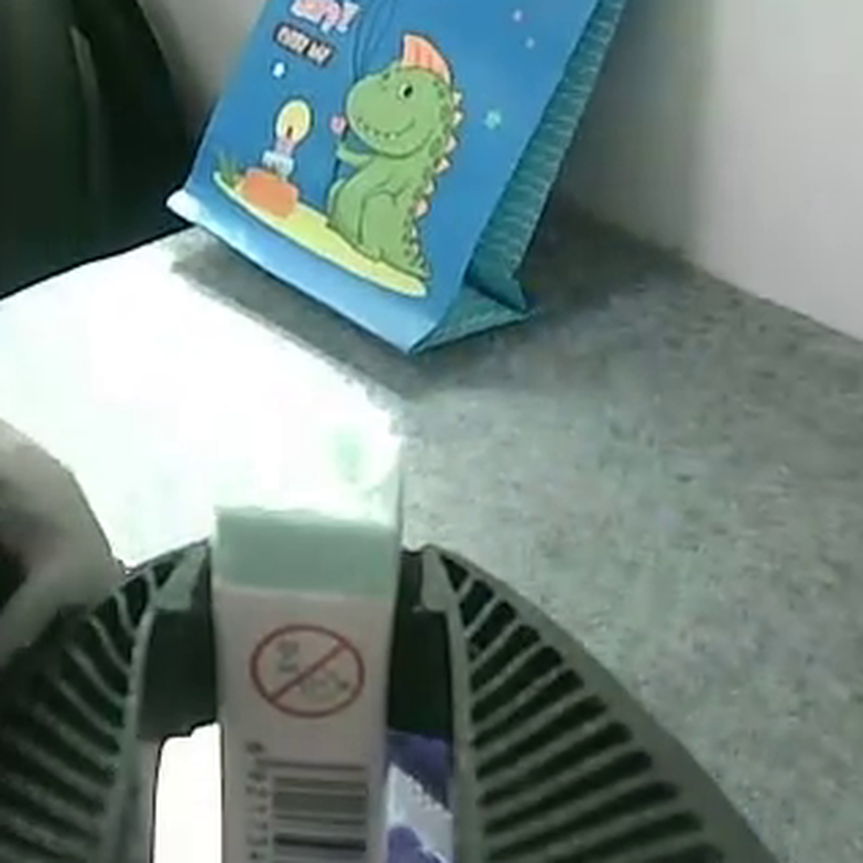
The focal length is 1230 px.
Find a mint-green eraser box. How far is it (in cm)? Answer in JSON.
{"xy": [304, 738], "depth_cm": 12.6}
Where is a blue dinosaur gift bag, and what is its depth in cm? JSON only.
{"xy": [438, 42], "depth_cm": 51.2}
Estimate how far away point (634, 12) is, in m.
0.531
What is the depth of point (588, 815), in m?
0.090
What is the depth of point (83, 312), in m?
0.587
